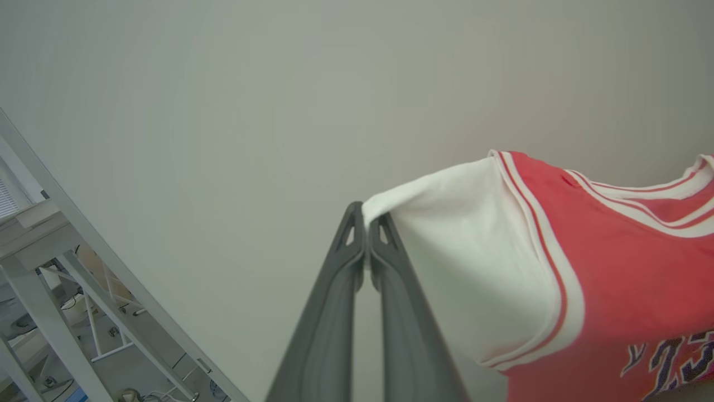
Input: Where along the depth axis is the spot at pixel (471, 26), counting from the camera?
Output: Roughly 29.2 cm from the viewpoint.
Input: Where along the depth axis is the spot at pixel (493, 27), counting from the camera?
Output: Around 29.4 cm.
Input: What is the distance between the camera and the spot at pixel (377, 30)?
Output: Roughly 28.9 cm.
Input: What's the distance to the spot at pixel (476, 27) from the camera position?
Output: Somewhere near 29.3 cm.
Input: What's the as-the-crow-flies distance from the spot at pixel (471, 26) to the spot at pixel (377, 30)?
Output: Looks like 10.3 cm.
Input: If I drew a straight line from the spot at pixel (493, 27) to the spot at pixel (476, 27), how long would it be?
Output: Just about 1.9 cm.
